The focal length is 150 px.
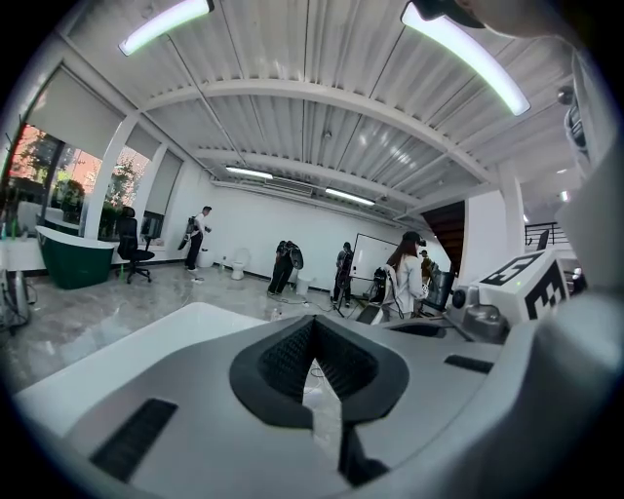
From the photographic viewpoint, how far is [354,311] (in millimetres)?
3094

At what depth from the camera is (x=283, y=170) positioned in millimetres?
3203

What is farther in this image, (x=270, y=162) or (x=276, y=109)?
(x=270, y=162)

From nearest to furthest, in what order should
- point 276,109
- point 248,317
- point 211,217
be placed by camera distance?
point 248,317, point 276,109, point 211,217

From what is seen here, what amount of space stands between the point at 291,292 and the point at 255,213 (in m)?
2.467

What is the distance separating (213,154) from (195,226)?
168.8 centimetres

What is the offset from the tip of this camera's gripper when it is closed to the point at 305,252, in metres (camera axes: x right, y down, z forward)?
(-0.207, 0.191, 4.113)

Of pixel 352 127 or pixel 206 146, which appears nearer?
pixel 352 127

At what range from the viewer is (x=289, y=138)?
2.109 metres

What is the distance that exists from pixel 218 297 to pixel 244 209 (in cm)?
277.6

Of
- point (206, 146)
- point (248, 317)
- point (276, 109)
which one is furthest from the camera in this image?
point (206, 146)

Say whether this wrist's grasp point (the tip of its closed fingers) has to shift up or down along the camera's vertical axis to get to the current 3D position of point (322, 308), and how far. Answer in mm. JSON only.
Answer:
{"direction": "down", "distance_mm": 1289}

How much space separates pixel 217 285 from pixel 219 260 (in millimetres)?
1562

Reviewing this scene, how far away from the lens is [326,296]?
12.434 ft

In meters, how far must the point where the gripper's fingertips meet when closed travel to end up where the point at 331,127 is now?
2.316

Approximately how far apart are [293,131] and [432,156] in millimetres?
2088

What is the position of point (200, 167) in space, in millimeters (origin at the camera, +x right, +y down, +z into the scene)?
(-3045, -2105, 3149)

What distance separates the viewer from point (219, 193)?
13.179 feet

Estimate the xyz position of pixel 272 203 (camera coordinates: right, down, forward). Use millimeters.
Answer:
(-1180, -1221, 4173)

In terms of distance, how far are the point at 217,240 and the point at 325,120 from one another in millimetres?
4129

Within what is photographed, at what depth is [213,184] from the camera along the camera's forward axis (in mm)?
3870

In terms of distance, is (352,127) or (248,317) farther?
(352,127)

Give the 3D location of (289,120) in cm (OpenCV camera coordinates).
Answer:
(-33.0, -175.3, 169.7)

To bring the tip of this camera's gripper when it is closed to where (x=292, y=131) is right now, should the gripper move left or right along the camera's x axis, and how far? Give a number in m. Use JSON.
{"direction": "left", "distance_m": 0.306}

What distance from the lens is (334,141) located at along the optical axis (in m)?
1.981

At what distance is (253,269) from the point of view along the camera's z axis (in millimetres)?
4094

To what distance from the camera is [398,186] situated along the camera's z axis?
8.263 feet
